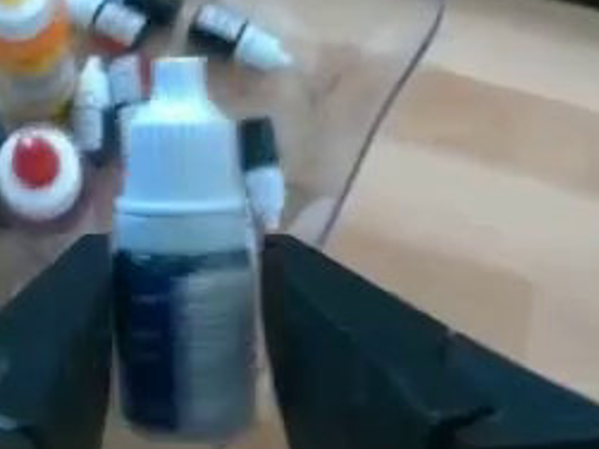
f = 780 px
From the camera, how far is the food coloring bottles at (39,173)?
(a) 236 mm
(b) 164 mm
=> a
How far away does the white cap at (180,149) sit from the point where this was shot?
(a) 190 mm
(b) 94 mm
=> b
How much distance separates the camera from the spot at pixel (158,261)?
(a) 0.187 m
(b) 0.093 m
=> b
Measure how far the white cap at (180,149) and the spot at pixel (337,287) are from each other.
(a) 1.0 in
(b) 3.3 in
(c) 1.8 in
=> a
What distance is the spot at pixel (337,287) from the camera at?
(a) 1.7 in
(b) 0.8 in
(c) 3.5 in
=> c
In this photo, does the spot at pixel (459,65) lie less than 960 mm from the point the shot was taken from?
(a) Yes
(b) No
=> a
